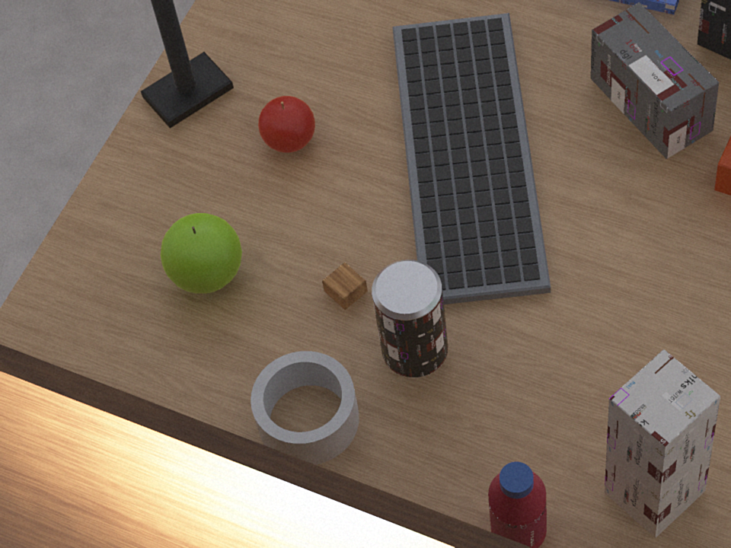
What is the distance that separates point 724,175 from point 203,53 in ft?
1.925

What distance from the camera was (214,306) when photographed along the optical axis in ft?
6.079

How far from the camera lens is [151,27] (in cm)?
309.3

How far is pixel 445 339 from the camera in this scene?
5.801 ft

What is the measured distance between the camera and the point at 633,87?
1.874 meters

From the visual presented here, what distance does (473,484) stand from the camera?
1.722 meters

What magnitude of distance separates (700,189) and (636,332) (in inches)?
7.24

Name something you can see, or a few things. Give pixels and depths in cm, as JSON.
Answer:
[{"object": "block", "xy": [345, 285], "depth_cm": 182.6}, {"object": "box", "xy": [653, 80], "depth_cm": 184.8}]

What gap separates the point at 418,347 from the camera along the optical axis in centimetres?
173.3

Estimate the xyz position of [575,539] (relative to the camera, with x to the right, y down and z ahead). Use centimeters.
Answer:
(19.5, 24.6, 168.3)

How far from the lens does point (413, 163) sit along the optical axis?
1907 mm

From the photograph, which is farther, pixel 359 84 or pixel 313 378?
pixel 359 84

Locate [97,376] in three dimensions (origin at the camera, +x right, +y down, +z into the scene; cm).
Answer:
(-26.9, 10.3, 182.2)

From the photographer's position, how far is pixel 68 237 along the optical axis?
1.914 m

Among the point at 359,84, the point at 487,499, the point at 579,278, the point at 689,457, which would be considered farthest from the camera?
the point at 359,84

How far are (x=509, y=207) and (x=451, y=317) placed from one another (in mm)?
134

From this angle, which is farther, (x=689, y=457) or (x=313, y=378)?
(x=313, y=378)

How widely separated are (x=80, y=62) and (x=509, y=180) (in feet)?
4.480
